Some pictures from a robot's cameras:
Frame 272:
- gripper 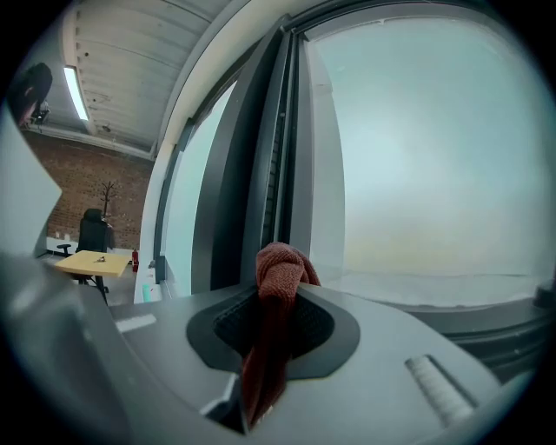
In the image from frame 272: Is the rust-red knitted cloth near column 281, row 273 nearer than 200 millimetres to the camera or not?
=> Yes.
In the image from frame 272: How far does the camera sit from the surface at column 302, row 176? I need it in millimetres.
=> 167 millimetres.
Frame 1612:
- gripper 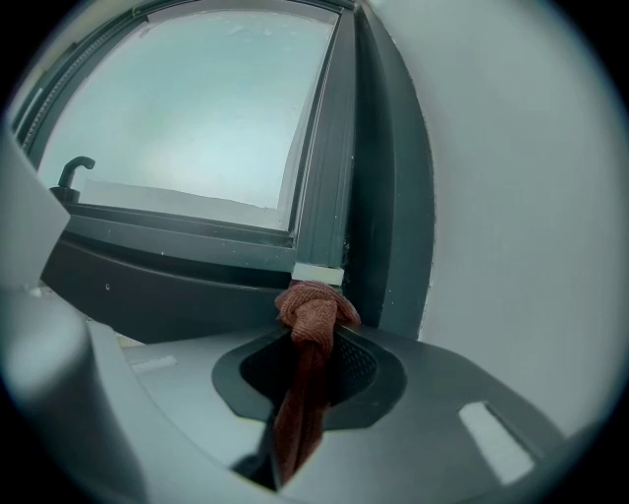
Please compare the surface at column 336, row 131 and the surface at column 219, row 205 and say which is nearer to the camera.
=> The surface at column 336, row 131.
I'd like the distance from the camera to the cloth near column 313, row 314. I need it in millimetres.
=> 86 millimetres.
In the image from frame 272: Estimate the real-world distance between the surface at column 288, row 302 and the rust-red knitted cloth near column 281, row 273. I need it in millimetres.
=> 20 millimetres.
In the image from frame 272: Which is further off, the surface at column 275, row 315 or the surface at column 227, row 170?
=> The surface at column 227, row 170.
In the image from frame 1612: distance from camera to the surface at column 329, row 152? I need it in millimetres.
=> 90 millimetres.
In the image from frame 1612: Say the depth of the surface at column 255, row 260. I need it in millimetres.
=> 82 millimetres.
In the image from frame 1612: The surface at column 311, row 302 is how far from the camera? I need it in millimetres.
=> 92 millimetres.
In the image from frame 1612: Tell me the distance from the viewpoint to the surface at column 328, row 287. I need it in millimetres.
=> 97 millimetres.
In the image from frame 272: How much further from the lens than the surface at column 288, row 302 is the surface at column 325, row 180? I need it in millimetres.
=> 104 millimetres.
